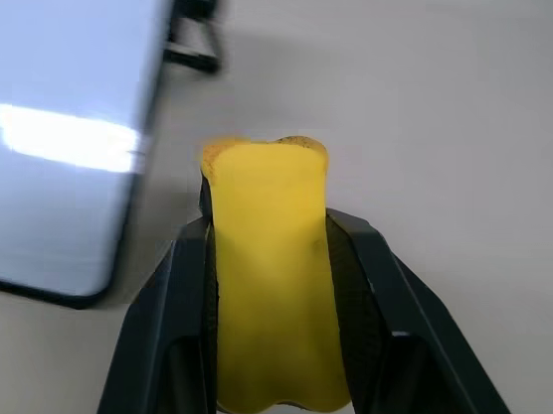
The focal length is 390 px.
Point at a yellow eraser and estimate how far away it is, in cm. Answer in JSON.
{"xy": [270, 272], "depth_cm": 8.4}
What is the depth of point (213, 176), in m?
0.094
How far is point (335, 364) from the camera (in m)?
0.080
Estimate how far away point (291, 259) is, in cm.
8.5
